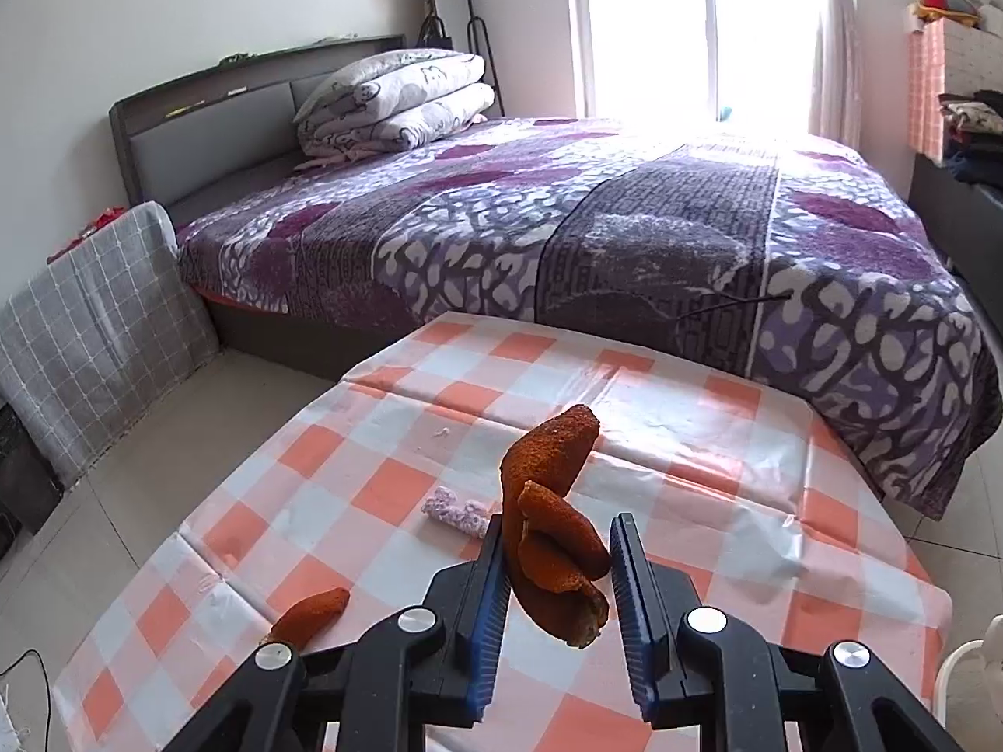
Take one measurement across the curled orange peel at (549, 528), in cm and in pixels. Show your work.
True span ≈ 2.1 cm
Opposite edges: (501, 532), (593, 525)
Span in pixels = √((593 − 501)² + (532 − 525)²) = 92 px
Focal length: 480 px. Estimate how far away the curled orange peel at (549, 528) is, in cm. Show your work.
Depth = focal length × true span / span in pixels = 480 × 2.1 / 92 = 11.0 cm
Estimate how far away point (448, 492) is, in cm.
35.6
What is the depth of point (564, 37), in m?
1.990
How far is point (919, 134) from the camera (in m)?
1.390
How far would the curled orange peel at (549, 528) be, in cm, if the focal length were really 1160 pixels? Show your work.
Depth = focal length × true span / span in pixels = 1160 × 2.1 / 92 = 26.5 cm
